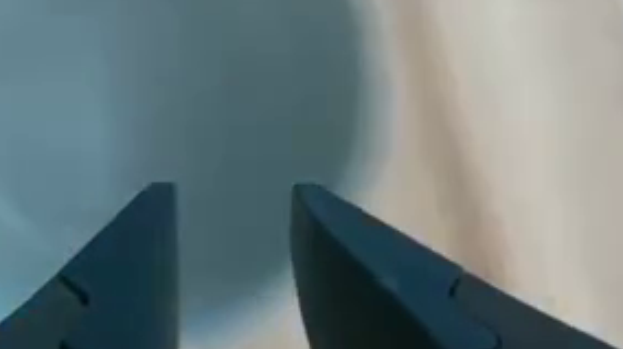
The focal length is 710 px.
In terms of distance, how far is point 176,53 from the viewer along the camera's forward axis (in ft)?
0.872

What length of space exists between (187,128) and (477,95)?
0.455 ft

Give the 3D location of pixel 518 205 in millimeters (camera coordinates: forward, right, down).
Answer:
(346, 91, 12)

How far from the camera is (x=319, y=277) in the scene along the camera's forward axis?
9.7 cm

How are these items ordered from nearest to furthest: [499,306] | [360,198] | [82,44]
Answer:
[499,306] → [82,44] → [360,198]

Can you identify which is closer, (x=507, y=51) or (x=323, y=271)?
(x=323, y=271)

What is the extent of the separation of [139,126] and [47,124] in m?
0.035

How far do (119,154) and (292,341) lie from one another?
11.3cm

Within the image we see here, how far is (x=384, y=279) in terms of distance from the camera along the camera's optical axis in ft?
0.260

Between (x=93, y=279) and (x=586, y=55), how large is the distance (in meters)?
0.324

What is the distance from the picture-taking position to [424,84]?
12.99 inches

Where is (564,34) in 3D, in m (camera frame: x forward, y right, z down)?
(0.348, 0.115, -0.066)

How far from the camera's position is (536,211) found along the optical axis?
0.349 metres

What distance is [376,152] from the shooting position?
12.80 inches

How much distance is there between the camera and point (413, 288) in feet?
0.255

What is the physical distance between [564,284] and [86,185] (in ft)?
0.725

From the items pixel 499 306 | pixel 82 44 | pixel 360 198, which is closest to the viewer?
pixel 499 306

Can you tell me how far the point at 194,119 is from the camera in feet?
0.888

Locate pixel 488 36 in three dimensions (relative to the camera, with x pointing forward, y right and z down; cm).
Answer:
(33.7, 7.8, -6.3)

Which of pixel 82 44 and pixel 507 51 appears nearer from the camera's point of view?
pixel 82 44

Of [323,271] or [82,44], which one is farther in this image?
[82,44]

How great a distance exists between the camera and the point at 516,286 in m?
0.348
